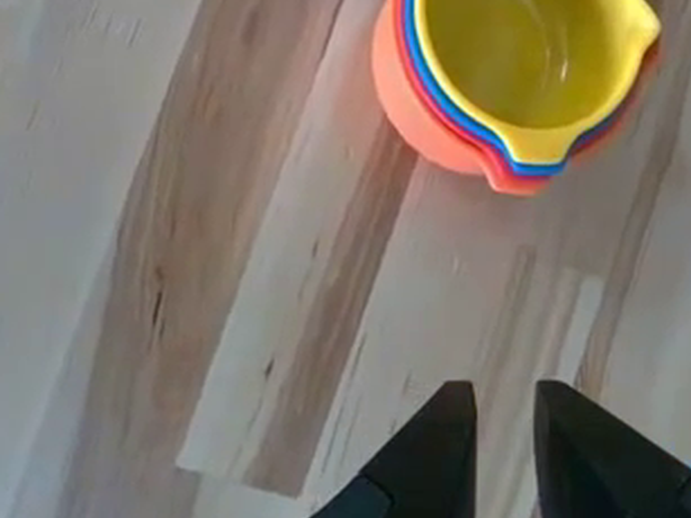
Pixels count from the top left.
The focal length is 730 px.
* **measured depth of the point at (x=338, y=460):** 10in
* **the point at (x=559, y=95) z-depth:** 10in
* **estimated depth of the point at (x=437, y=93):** 8in
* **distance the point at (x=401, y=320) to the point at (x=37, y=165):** 5in
